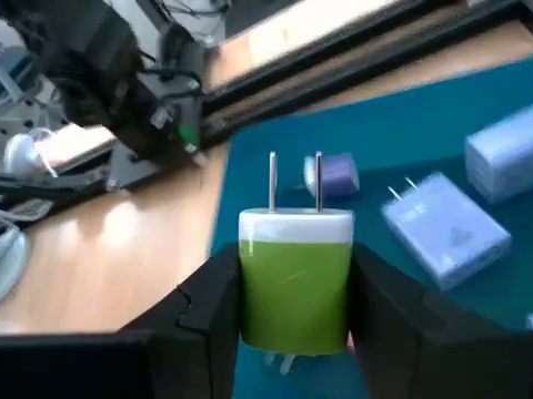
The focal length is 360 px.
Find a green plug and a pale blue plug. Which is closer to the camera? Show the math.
Green plug: at (294, 290), depth ≈ 8.6 cm
Pale blue plug: at (449, 235), depth ≈ 20.5 cm
Comparison: 8.6 < 20.5
Answer: green plug
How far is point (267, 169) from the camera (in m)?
0.291
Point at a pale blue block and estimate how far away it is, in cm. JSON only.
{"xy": [529, 144], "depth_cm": 19.5}
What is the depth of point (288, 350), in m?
0.086
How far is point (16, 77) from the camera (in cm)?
206.9
